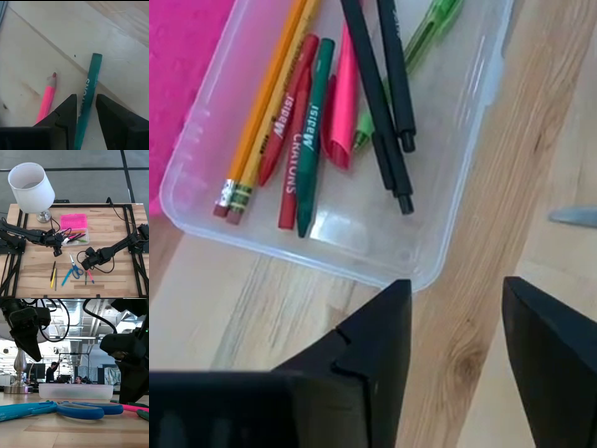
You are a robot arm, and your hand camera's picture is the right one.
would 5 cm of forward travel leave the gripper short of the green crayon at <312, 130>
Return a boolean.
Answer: true
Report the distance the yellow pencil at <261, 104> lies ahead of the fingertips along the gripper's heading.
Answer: 12.8 cm
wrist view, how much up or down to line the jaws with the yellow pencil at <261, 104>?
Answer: up 4.4 cm
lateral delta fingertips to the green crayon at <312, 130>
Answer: left 6.7 cm
